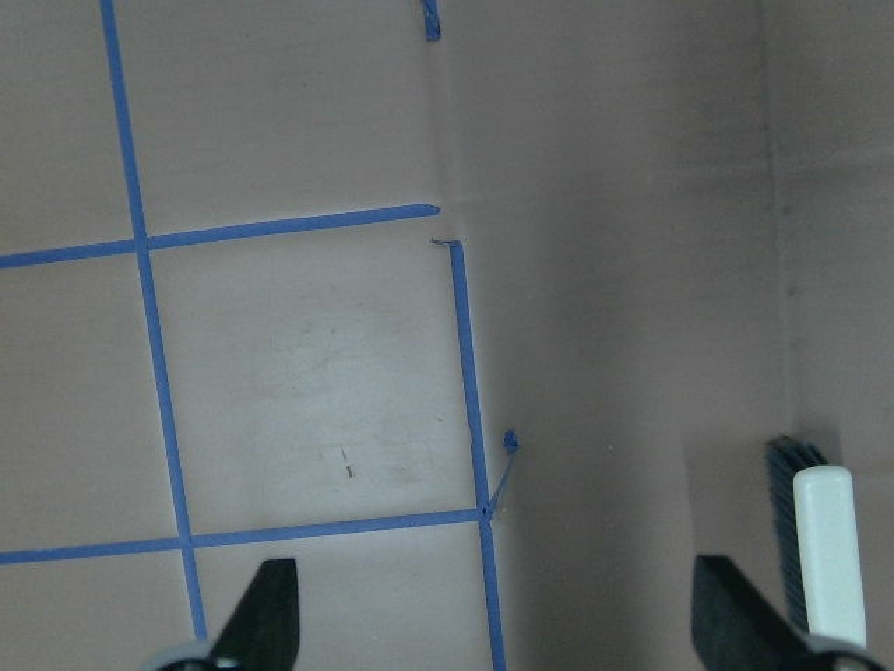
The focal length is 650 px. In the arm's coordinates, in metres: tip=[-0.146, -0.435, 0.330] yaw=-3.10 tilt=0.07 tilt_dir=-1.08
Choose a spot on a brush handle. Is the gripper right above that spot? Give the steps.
Brush handle: pixel (824, 488)
Where the gripper would land: (484, 391)
Gap right in the image: about 0.230 m
Gap up in the image: about -0.065 m
Image right, in the arm's axes = (cos(yaw), sin(yaw)) = (cos(-3.10), sin(-3.10)) = (-0.999, -0.042)
Image up, in the arm's axes = (-sin(yaw), cos(yaw)) = (0.042, -0.999)
Move = gap right * image right + gap up * image up = 0.230 * (-0.999, -0.042) + (-0.065) * (0.042, -0.999) = (-0.233, 0.055) m
New position = tip + move = (-0.146, -0.435) + (-0.233, 0.055) = (-0.379, -0.380) m
Length of the move = sqrt((-0.233)^2 + 0.055^2) = 0.239 m
Lined up (within 0.02 m)? 0.239 >= 0.02, so no
